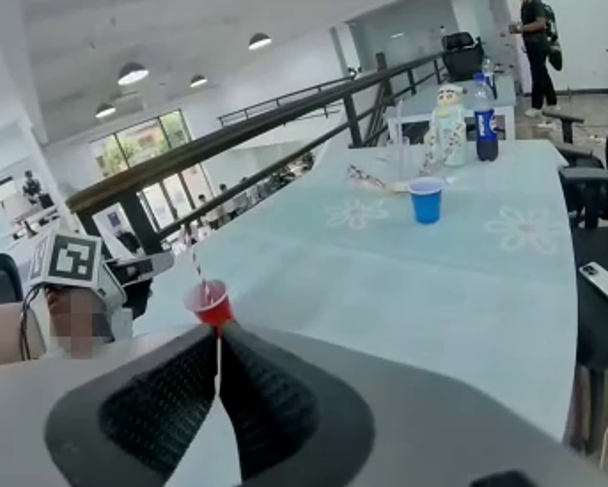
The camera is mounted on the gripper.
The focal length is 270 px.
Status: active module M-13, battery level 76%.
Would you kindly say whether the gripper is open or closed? Closed at the tips
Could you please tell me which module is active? M-13
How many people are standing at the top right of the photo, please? There is one person standing there.
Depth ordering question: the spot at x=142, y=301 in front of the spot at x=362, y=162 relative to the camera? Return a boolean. true
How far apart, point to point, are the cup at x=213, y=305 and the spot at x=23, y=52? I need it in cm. 254.6 cm
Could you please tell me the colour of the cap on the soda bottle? Blue
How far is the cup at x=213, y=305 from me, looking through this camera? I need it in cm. 41.5 cm
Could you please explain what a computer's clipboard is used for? It temporarily holds copied or cut data so that it can be pasted elsewhere.
